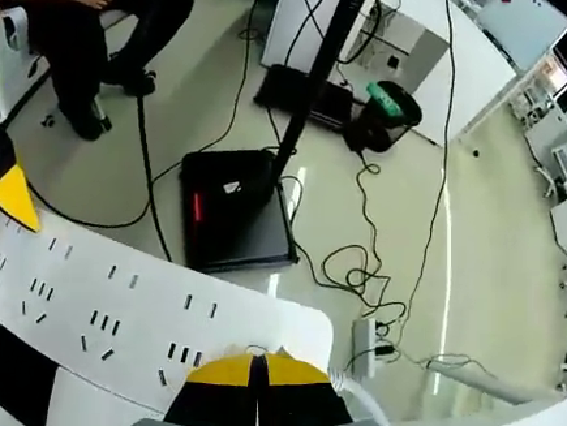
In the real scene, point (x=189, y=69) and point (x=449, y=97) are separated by 1.385m, point to point.
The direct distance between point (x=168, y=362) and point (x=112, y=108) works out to 1.330m.
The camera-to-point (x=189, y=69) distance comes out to 1.260m.
